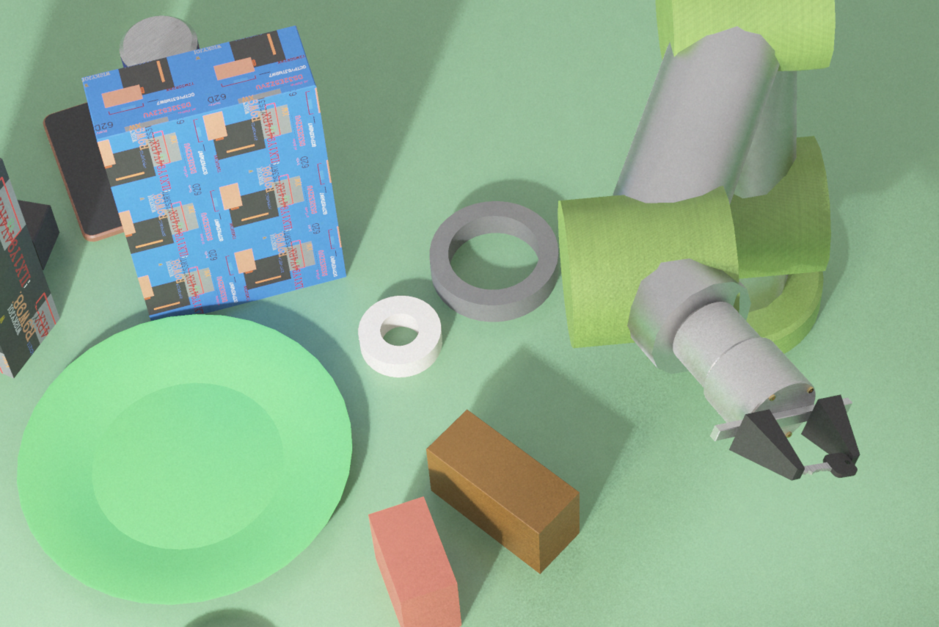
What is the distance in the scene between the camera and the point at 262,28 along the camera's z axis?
6.311 ft

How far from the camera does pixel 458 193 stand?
1805 millimetres

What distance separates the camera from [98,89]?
1565mm

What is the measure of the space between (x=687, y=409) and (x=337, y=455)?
282mm

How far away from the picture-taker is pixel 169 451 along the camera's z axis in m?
1.665

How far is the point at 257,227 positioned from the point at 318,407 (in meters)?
0.152

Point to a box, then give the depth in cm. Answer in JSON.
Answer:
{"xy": [219, 173], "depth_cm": 160.6}

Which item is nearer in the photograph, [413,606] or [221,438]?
[413,606]

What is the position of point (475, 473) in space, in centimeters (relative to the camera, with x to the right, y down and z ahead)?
(0.4, 12.0, 157.2)

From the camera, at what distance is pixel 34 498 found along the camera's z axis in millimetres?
1629

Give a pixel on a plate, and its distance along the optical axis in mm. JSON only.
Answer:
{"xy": [184, 459], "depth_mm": 1660}

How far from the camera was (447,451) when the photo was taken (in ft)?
5.195

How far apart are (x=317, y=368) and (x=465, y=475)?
181mm

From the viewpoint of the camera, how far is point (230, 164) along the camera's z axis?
1.602m

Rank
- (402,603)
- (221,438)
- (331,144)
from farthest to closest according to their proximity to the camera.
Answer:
(331,144), (221,438), (402,603)

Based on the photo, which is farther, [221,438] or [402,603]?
[221,438]

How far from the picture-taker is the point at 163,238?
64.96 inches

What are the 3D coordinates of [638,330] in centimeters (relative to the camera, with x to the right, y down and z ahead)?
(11.7, 1.2, 144.9)

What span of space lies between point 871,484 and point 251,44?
585 millimetres
